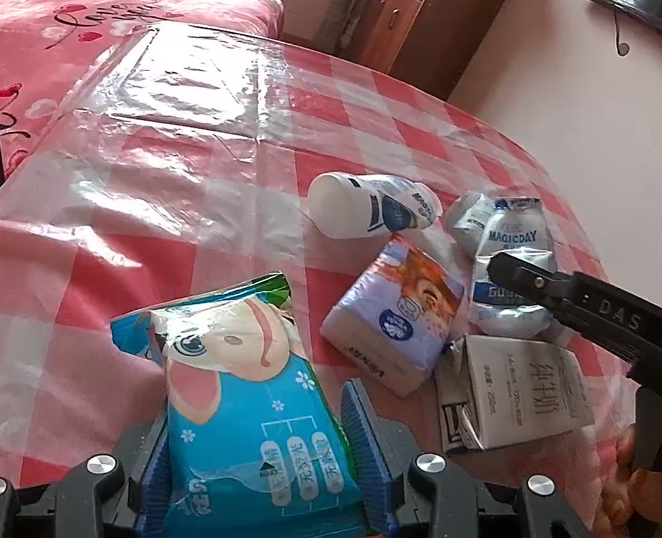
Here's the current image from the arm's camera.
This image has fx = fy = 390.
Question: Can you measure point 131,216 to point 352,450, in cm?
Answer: Estimated: 15.4 cm.

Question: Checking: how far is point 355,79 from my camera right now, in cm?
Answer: Maybe 41.4 cm.

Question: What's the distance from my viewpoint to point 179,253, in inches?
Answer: 6.8 in.

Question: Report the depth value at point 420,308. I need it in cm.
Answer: It's roughly 17.9 cm from the lens.

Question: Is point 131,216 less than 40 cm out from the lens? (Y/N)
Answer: Y

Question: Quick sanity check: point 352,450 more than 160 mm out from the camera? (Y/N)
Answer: N

